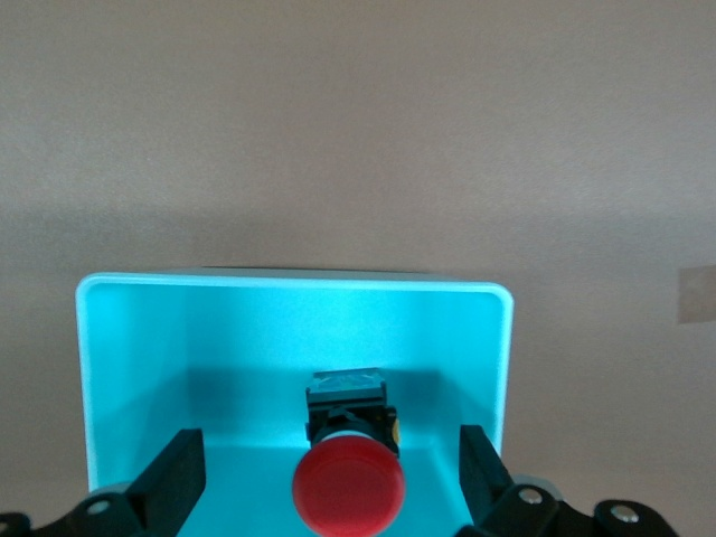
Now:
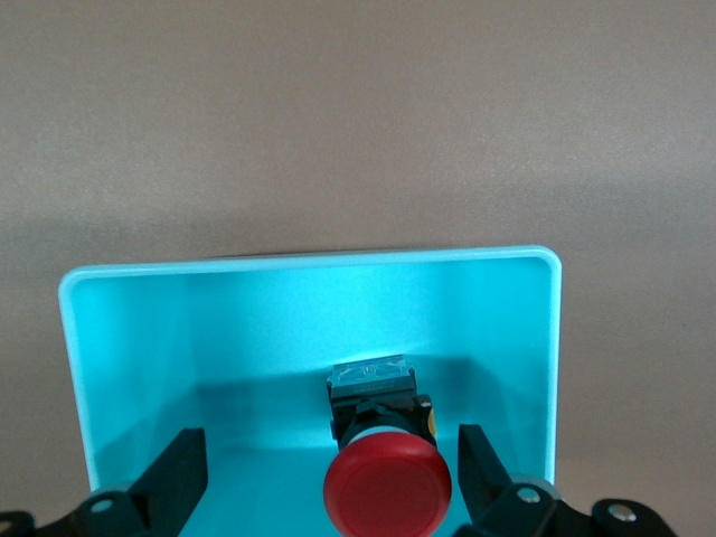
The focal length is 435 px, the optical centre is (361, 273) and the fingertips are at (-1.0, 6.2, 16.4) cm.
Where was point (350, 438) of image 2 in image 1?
[320, 439]
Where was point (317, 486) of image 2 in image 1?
[288, 481]
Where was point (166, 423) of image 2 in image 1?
[158, 416]
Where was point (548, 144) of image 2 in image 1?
[522, 187]
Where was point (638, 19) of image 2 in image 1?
[607, 84]
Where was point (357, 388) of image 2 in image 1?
[332, 396]
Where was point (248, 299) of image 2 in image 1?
[243, 307]
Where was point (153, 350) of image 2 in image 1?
[153, 349]
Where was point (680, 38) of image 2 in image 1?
[643, 104]
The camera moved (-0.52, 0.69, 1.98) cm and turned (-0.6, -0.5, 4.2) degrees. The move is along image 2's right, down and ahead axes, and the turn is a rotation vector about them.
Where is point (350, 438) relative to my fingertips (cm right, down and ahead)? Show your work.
In image 1: (320, 439)
Lens distortion: small
Corrected for the turn = (320, 439) rotated by (0.6, 0.5, -4.2) degrees = (336, 436)
Disparity in x = 336 − 350 = -14 px
Pixels from centre = 336 − 361 = -25 px
Depth = (focal length × move right − pixels from centre × move ahead) / disparity = (435 × (-0.52) − (-25) × 1.98) / (-14) = (-226.2 − (-49.5)) / (-14) = -176.7 / (-14) = 12.6 cm
Right of the camera = (x − centre x) × depth / focal length = (350 − 361) × 12.6 / 435 = -0.3 cm
Down from the camera = (y − centre y) × depth / focal length = (438 − 273) × 12.6 / 435 = 4.8 cm
Offset = (right, down, depth) − fingertips = (-0.3, 4.8, 12.6) − (-1.0, 6.2, 16.4) = (0.7, -1.4, -3.8) cm
Would closing now pinch that exact spot? maybe
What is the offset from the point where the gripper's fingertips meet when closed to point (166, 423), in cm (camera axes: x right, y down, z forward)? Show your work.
In image 1: (158, 416)
Lens distortion: small
Corrected for the turn = (158, 416) rotated by (0.6, 0.5, -4.2) degrees = (174, 425)
Disparity in x = 174 − 166 = 8 px, too small to triangulate
Depth ≈ 17.0 cm
Right of the camera = (x − centre x) × depth / focal length = (166 − 361) × 17.0 / 435 = -7.6 cm
Down from the camera = (y − centre y) × depth / focal length = (423 − 273) × 17.0 / 435 = 5.9 cm
Offset = (right, down, depth) − fingertips = (-7.6, 5.9, 17.0) − (-1.0, 6.2, 16.4) = (-6.6, -0.3, 0.6) cm
Would closing now pinch that exact spot? no
